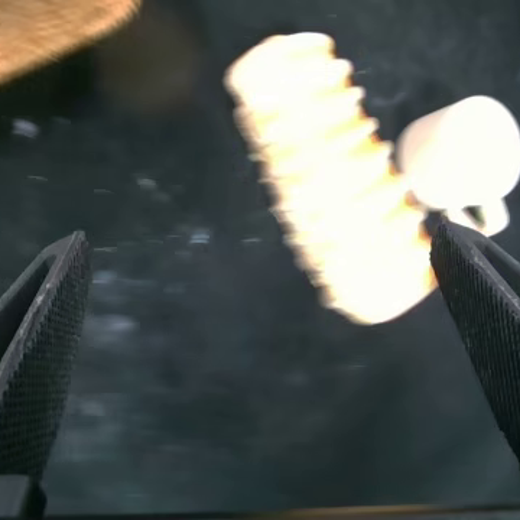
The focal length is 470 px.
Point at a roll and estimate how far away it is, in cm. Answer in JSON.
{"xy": [332, 172], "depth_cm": 21.7}
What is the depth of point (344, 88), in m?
0.22
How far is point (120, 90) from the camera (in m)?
0.22
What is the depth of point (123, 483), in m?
0.21
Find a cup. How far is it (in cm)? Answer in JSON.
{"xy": [464, 145], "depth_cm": 24.2}
